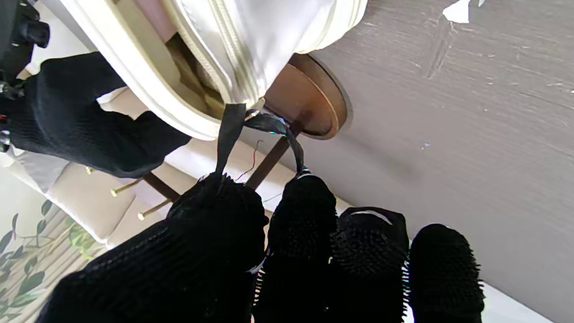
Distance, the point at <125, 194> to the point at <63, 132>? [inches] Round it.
19 in

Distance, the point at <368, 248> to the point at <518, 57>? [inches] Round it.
5 in

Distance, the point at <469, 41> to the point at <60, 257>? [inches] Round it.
27 in

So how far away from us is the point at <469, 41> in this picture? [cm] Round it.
18 cm

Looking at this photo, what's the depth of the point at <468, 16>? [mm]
174 mm

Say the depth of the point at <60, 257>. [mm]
575 mm

